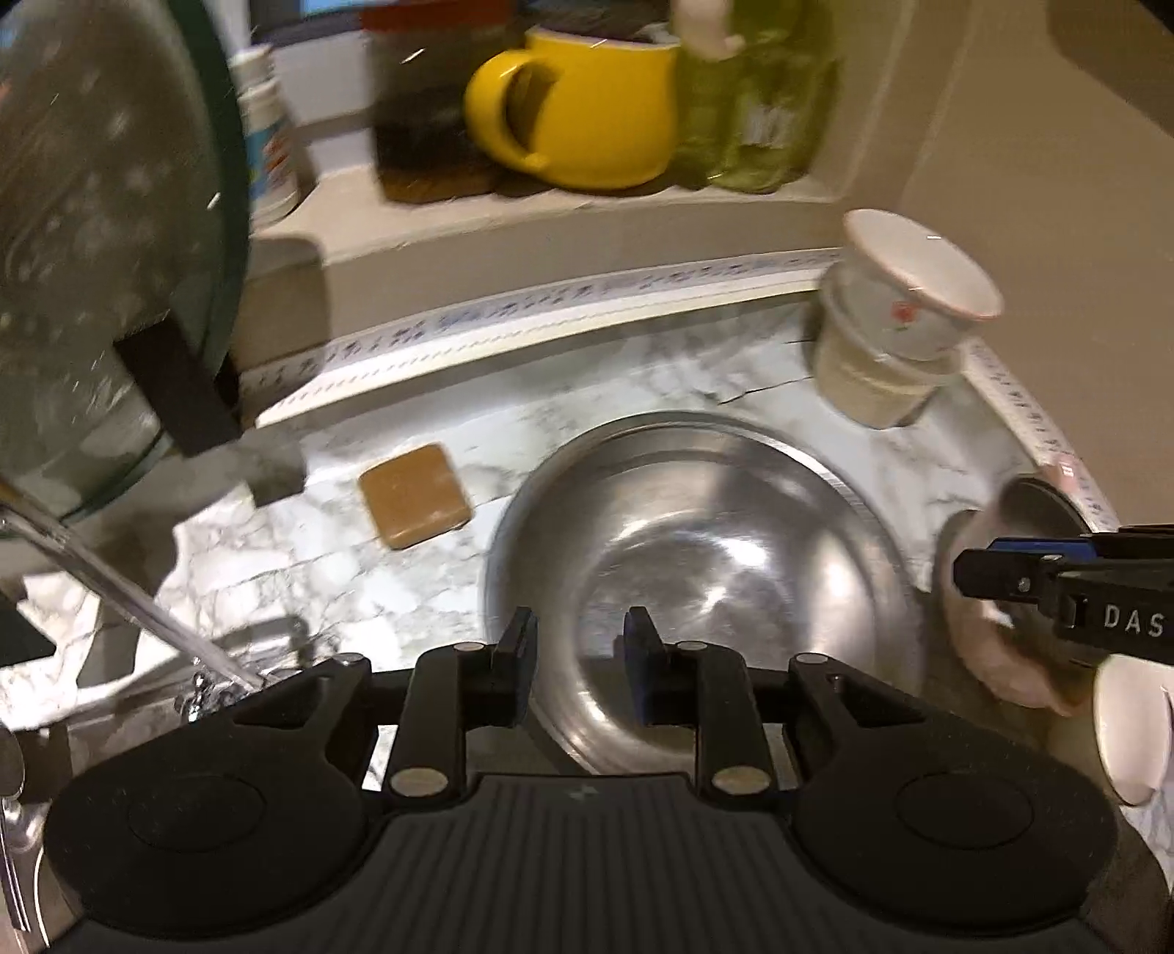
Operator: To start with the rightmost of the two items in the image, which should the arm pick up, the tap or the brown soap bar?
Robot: the brown soap bar
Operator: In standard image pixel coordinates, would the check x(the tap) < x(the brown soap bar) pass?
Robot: yes
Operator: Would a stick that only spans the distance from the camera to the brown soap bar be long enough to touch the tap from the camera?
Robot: yes
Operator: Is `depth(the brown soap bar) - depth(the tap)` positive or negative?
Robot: positive
